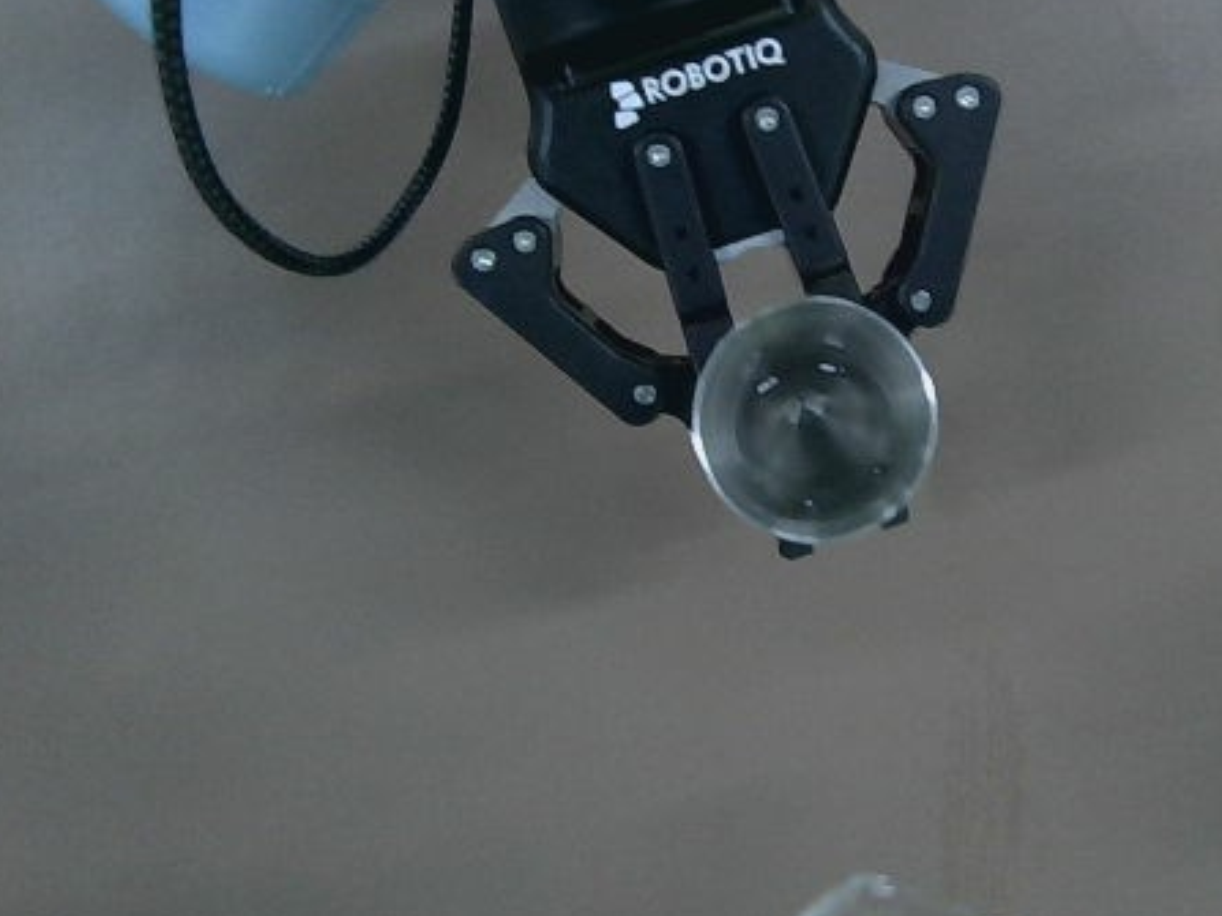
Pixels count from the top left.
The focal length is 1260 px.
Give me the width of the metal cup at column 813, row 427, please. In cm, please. About 5.0 cm
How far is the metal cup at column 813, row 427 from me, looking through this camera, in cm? About 26.7 cm
